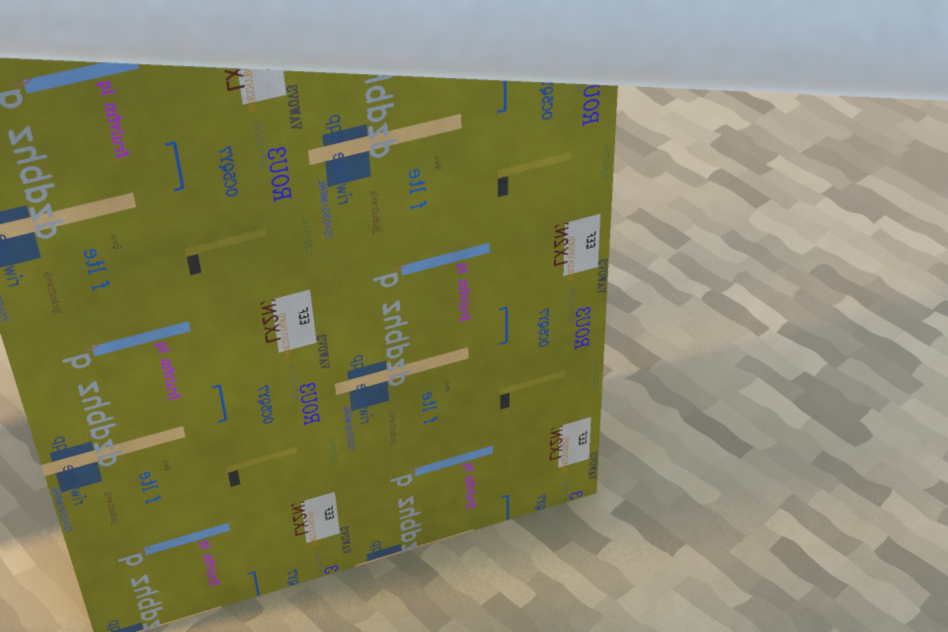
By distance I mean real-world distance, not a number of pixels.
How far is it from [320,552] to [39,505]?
125mm

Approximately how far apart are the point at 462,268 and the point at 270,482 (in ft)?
0.36

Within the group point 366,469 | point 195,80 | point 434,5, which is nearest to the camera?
point 434,5

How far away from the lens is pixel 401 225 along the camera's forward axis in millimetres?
530

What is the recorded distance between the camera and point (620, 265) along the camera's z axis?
0.76 m

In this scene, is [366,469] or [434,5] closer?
[434,5]

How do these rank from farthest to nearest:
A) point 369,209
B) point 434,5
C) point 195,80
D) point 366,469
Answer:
point 366,469, point 369,209, point 195,80, point 434,5

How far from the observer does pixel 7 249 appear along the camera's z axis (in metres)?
0.48

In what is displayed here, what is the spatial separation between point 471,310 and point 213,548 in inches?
5.28

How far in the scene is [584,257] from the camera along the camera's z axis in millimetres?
570

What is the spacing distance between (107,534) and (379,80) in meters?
0.20

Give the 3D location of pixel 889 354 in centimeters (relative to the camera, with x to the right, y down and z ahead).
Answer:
(18.3, 1.7, 71.9)

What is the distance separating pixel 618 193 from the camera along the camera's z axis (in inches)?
31.53

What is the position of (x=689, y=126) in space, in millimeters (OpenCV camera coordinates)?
(110, -97, 837)

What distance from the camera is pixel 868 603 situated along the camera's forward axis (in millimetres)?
624

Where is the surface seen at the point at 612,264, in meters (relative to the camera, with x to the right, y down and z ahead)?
(0.065, -0.024, 0.764)

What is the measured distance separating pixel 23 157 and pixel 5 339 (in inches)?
2.69

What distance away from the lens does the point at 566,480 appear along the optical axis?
652 millimetres

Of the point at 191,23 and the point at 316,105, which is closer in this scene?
the point at 191,23

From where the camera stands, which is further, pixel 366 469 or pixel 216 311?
pixel 366 469

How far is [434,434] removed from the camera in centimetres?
60.4

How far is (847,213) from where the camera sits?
0.79 m

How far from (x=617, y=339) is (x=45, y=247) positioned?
0.31m
